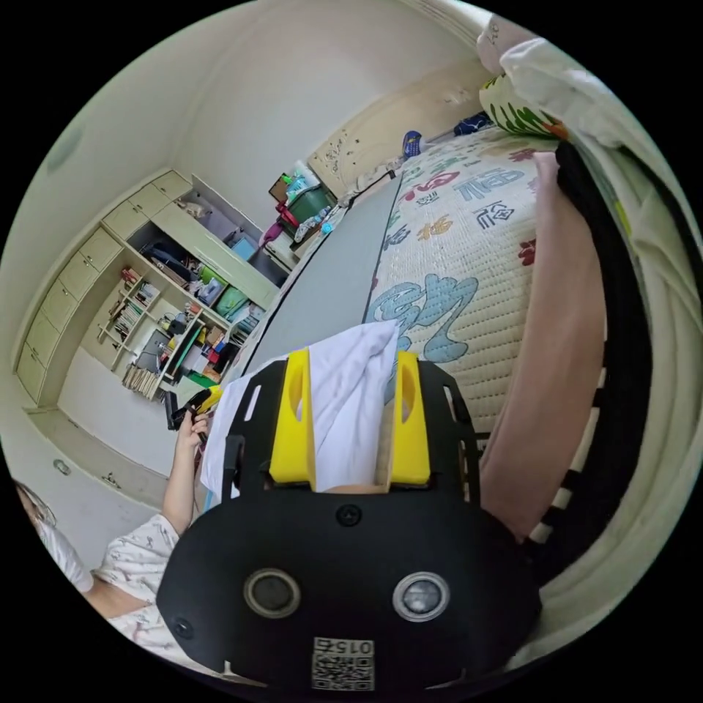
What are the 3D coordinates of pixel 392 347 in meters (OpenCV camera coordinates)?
(0.066, -0.015, 0.304)

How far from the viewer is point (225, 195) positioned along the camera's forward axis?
104.83 inches

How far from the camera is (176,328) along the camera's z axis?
2.73m

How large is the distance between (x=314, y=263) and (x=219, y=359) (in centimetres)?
319.6

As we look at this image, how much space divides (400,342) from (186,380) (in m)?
3.39

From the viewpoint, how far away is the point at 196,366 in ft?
9.60

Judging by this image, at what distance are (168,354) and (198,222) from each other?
2382mm

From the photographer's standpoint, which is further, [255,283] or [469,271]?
[255,283]

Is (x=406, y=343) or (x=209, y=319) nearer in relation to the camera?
(x=406, y=343)

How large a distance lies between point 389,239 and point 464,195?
253 mm

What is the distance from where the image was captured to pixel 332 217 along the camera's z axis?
6.589 ft

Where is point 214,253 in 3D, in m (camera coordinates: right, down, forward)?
(-2.330, -1.805, 2.906)

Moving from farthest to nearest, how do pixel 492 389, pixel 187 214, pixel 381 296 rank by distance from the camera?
pixel 187 214 → pixel 381 296 → pixel 492 389

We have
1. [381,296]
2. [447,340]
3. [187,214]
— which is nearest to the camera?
[447,340]

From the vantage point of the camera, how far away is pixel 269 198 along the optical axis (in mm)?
2720

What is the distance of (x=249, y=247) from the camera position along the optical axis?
3437mm

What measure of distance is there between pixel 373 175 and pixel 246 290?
273.4 centimetres

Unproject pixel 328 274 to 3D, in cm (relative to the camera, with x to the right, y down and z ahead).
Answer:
(-7.4, -30.2, 72.3)

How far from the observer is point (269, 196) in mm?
2681

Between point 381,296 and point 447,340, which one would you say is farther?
point 381,296

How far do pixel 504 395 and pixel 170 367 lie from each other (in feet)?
12.10

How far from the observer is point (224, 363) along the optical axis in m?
3.38

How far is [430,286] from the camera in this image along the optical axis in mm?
323
